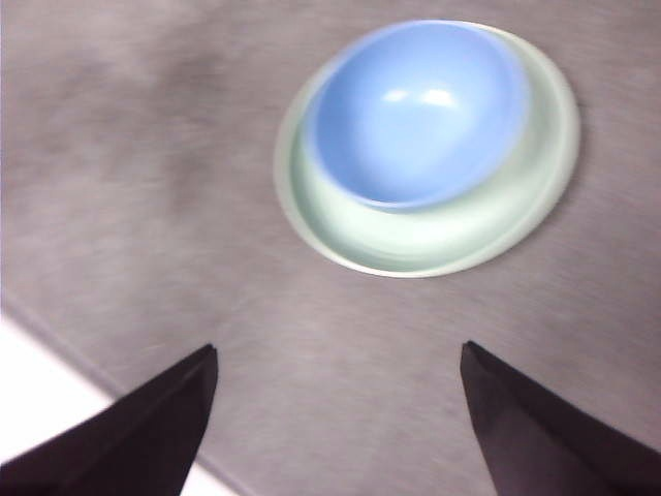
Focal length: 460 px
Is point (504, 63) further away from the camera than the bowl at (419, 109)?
No.
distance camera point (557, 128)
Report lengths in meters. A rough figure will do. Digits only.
0.31
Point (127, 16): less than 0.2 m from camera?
No.
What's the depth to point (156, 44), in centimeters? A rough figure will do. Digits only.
47
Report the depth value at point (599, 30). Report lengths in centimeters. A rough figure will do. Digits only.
34
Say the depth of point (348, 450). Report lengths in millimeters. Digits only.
297
